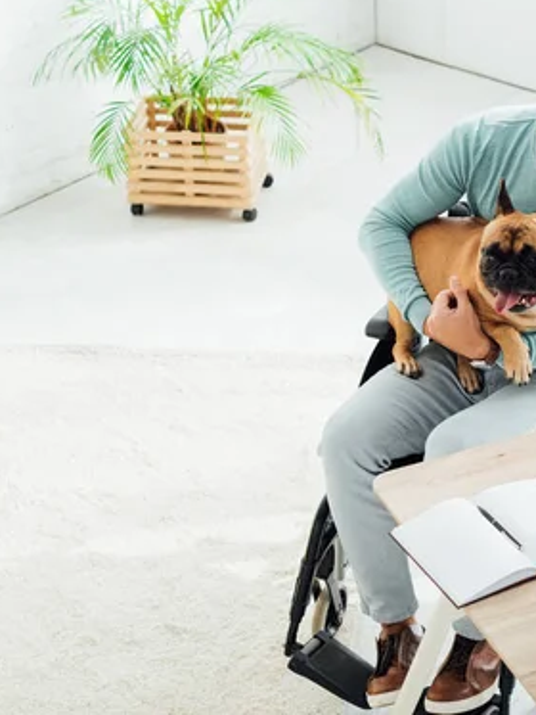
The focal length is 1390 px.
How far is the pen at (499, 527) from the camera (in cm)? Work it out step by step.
Opposite edges: (476, 505), (520, 547)
Actual size parallel to the image plane ≈ 7.9 cm
Apparent size = √((520 - 476)² + (547 - 505)²) = 61 px
Distance from the camera = focal length · actual size / apparent size = 1390 · 7.9 / 61 = 180.0 cm
